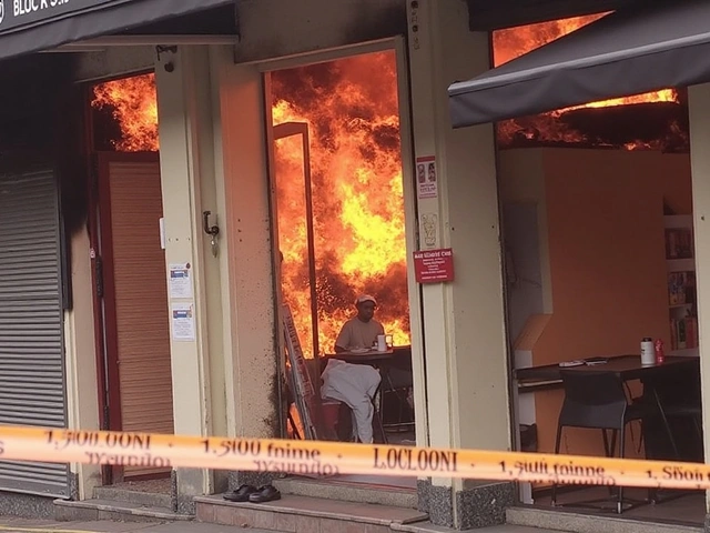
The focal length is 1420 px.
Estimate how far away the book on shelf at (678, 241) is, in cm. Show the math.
Edge pixels: (678, 227), (678, 259)
True span ≈ 24.2 cm
Apparent span = 259 - 227 = 32 px
Distance from the camera = focal length · true span / apparent span = 1420 · 24.2 / 32 = 1073.9 cm
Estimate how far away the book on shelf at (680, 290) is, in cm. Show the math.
Edge pixels: (681, 271), (681, 305)
True span ≈ 25.9 cm
Apparent span = 305 - 271 = 34 px
Distance from the camera = focal length · true span / apparent span = 1420 · 25.9 / 34 = 1081.7 cm
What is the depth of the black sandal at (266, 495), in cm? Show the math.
Edge pixels: (248, 498), (280, 492)
True span ≈ 23.2 cm
Apparent span = √((280 - 248)² + (498 - 492)²) = 33 px
Distance from the camera = focal length · true span / apparent span = 1420 · 23.2 / 33 = 998.3 cm
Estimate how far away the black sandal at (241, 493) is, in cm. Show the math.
Edge pixels: (226, 500), (254, 485)
True span ≈ 22.3 cm
Apparent span = √((254 - 226)² + (500 - 485)²) = 32 px
Distance from the camera = focal length · true span / apparent span = 1420 · 22.3 / 32 = 989.6 cm
